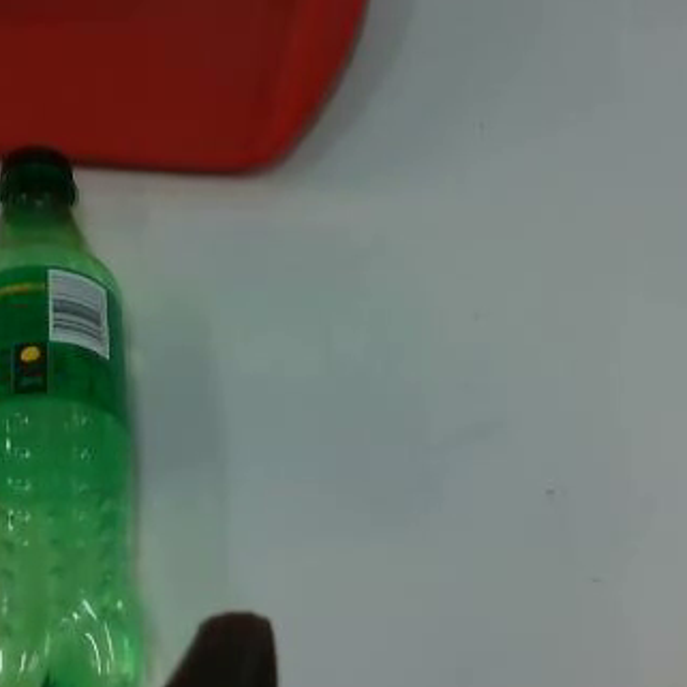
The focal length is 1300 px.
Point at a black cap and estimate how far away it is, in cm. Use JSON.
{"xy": [33, 170], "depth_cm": 51.8}
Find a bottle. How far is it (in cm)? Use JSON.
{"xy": [39, 655], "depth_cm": 38.6}
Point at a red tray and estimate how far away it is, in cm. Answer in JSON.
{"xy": [153, 9], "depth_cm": 64.9}
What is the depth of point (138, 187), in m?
0.573
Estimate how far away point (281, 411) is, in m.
0.491
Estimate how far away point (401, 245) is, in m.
0.547
